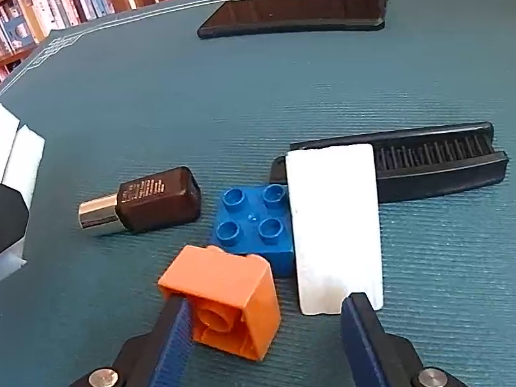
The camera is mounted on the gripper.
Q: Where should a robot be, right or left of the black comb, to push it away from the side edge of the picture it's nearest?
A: right
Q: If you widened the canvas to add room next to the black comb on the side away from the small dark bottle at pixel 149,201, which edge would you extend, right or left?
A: right
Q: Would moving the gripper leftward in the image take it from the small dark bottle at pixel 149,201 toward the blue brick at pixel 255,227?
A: no
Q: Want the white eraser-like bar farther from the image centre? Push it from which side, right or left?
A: left
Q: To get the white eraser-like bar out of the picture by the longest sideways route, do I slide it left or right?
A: left
